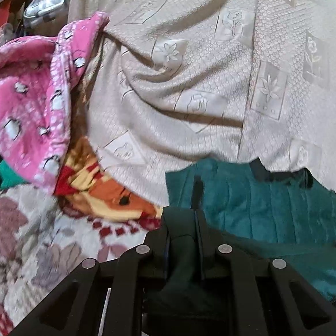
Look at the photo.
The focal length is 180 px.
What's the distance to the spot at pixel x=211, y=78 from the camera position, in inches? The spot at pixel x=211, y=78 sits about 15.0 inches away.
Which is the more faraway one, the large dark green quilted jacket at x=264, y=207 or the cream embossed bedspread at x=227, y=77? The cream embossed bedspread is the more distant one.
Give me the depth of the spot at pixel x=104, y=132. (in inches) The camera is 18.2 inches from the spot at pixel x=104, y=132.
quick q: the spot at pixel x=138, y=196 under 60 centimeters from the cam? Yes
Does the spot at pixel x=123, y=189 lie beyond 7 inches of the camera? Yes
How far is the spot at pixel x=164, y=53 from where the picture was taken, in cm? Looks like 35.5 centimeters.
